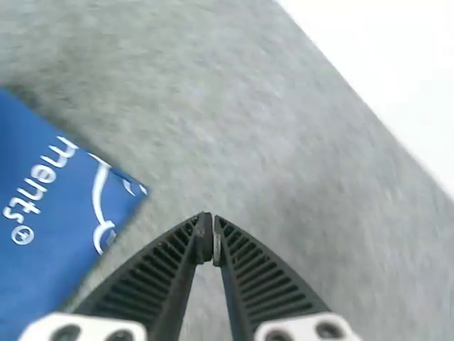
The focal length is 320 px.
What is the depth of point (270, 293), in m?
0.088
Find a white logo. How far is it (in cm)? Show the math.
Location: (23, 234)
Edge pixels: (22, 225), (22, 244)
Size in pixels = 244 - 225 = 19 px
Physical size: about 1.4 cm
Distance from the camera = focal length * physical size / size in pixels = 320 * 1.4 / 19 = 23.6 cm
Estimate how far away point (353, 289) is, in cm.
31.4
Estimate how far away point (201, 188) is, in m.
0.281
